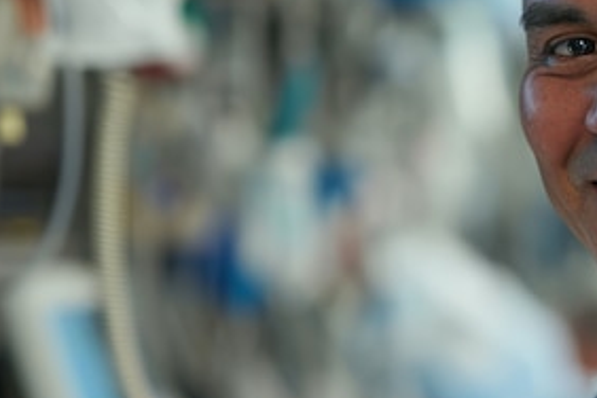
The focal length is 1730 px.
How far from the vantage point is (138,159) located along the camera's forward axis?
171 inches

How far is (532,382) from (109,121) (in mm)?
2428

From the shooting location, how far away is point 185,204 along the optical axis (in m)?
4.47

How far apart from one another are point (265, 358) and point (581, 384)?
3.66 ft

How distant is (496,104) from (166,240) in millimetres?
2384

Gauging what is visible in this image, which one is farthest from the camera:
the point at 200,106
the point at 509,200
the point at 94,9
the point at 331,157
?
the point at 509,200

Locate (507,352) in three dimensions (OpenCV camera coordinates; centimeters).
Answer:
(62, 45, 509)

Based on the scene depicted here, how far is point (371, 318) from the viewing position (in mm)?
5260

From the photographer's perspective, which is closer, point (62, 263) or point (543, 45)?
point (543, 45)

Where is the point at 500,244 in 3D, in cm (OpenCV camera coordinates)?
(88, 20, 746)

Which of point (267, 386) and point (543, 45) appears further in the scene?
point (267, 386)

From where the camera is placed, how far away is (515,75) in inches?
268

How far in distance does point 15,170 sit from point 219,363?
3.88 ft

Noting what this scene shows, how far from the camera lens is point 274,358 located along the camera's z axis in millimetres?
5010

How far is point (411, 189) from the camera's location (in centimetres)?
565

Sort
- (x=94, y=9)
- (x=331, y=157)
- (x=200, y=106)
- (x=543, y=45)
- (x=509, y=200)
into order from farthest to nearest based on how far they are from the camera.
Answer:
1. (x=509, y=200)
2. (x=331, y=157)
3. (x=200, y=106)
4. (x=94, y=9)
5. (x=543, y=45)

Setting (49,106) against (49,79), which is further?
(49,106)

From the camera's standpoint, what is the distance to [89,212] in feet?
10.7

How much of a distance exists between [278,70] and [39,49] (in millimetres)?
2199

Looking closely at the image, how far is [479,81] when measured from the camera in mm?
6568

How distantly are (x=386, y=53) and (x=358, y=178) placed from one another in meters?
0.58

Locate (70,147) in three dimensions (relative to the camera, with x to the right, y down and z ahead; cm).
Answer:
(-36, -8, 275)

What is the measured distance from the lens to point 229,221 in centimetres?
461
